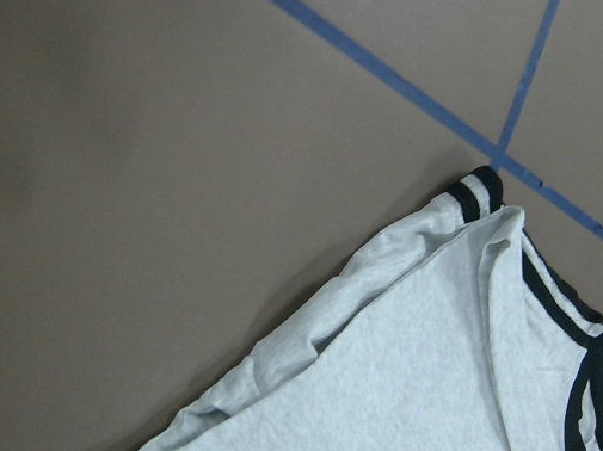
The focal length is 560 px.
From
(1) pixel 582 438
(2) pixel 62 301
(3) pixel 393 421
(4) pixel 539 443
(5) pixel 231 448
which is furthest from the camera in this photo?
(1) pixel 582 438

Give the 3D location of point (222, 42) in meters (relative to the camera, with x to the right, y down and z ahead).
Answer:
(-0.038, -0.089, 0.265)

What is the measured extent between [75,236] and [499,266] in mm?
251

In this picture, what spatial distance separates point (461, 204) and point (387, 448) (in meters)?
0.155

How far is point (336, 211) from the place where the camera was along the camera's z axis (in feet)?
1.017

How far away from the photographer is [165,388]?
27.4 centimetres

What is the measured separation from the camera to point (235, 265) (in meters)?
0.284

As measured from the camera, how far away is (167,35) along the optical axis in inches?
9.93

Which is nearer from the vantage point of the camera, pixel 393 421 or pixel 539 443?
pixel 393 421

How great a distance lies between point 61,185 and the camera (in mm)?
238

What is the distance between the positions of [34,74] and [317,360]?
0.617ft

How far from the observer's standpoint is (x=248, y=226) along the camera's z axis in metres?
0.285

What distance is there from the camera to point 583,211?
0.420 metres

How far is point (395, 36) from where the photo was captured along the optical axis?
0.316 m

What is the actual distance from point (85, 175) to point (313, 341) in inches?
5.44

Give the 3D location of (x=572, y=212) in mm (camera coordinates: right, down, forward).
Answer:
(200, -9, 414)

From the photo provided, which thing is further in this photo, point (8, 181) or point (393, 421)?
point (393, 421)

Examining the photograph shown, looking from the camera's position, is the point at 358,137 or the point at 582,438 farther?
the point at 582,438

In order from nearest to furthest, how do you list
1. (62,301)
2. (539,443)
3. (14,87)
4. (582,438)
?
(14,87) < (62,301) < (539,443) < (582,438)

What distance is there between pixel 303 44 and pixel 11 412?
221 millimetres

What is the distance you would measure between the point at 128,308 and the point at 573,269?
0.328 m

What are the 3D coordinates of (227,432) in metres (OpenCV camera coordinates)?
(-0.036, 0.100, 0.270)

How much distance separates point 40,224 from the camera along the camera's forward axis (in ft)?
0.774
